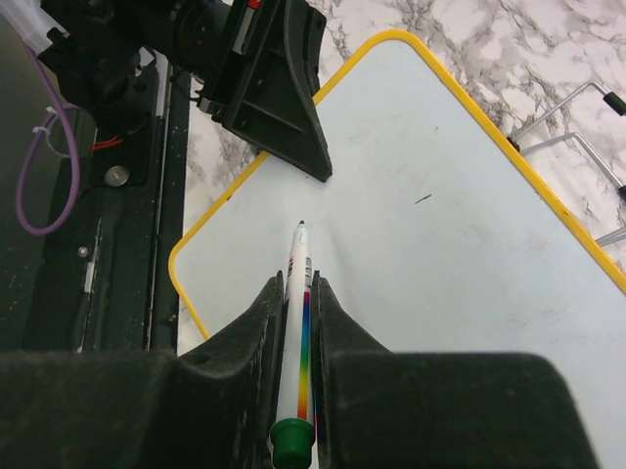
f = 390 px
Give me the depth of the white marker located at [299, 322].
4.6 in
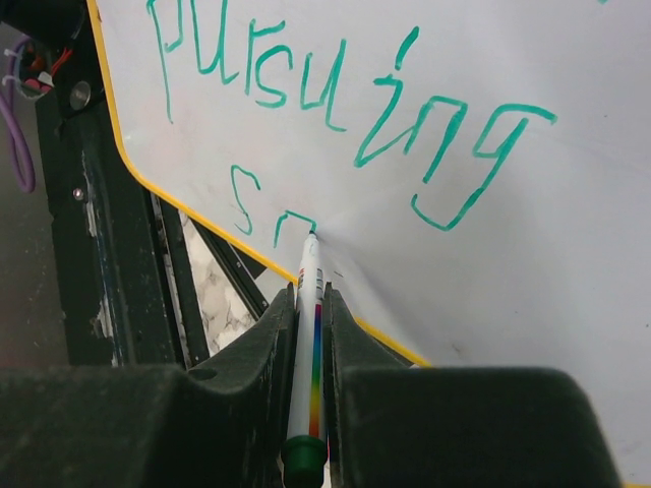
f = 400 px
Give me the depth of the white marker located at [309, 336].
4.7 in
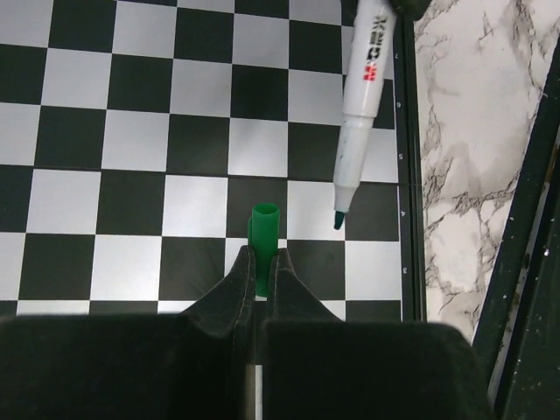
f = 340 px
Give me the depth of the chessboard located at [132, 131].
7.8 in
